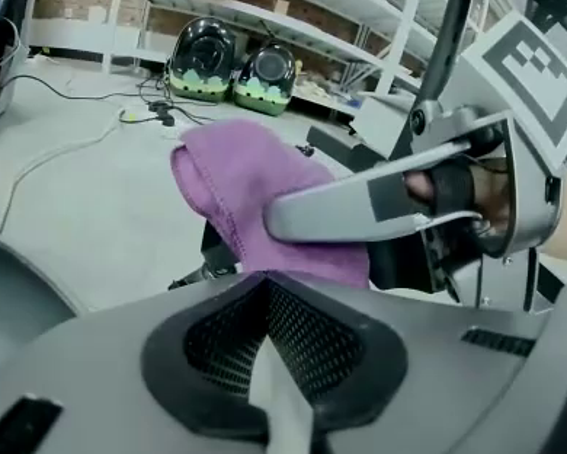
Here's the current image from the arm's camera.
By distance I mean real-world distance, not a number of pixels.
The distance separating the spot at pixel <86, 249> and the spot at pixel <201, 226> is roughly 0.158 m.
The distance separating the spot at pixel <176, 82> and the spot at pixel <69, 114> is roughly 0.577 m.
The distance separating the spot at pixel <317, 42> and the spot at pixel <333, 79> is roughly 0.578 m.
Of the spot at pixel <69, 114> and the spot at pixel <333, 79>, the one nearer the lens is the spot at pixel <69, 114>.
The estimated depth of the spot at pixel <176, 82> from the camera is 0.808 m.
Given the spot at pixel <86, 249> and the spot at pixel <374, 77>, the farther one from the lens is the spot at pixel <374, 77>.
